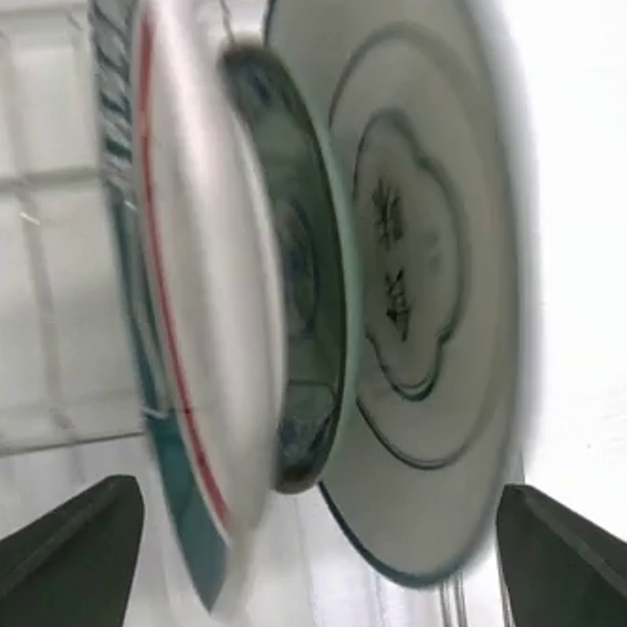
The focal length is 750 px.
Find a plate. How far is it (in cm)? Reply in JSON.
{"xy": [306, 193], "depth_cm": 20.6}
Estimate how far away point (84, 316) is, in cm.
32.8
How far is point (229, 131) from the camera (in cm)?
14.6
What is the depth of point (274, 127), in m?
0.22
